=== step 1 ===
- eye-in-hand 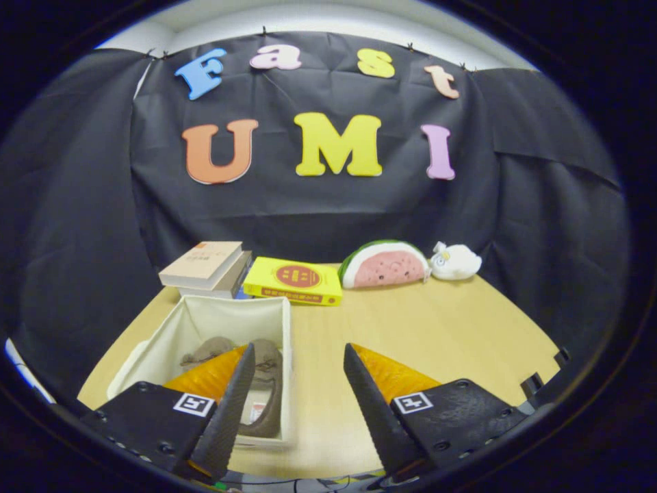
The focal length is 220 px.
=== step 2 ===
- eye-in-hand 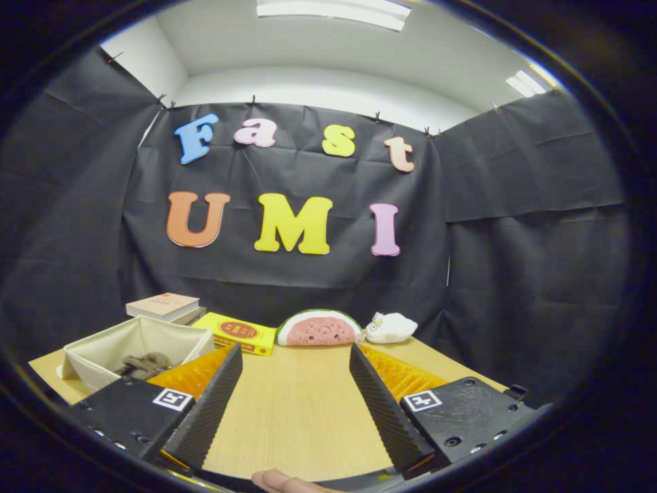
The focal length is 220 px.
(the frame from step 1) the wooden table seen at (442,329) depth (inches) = 18.0
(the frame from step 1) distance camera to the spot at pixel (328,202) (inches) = 35.2
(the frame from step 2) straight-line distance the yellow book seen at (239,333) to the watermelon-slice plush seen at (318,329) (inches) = 10.2
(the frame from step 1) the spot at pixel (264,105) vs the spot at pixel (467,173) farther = spot at pixel (467,173)
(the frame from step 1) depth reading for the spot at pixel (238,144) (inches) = 30.3
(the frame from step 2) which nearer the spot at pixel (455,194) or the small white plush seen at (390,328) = small white plush seen at (390,328)
